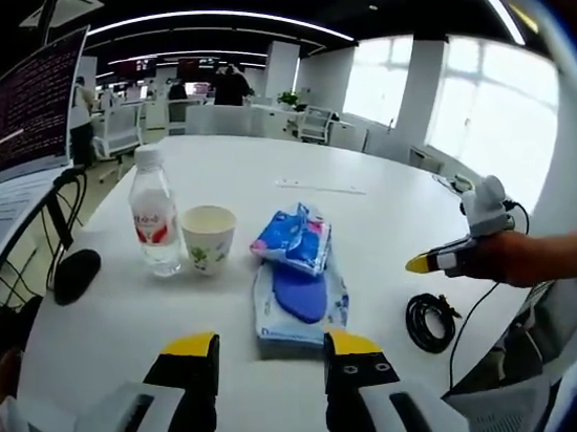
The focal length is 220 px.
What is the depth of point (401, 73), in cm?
241.5
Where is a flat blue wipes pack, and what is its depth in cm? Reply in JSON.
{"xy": [296, 299], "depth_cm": 27.5}
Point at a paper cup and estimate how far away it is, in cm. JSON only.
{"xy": [209, 237], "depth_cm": 25.1}
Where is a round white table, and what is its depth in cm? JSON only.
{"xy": [276, 182], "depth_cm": 59.8}
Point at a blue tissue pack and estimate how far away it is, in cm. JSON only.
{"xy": [292, 237], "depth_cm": 33.9}
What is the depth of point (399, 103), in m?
2.676
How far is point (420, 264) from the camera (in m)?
0.282
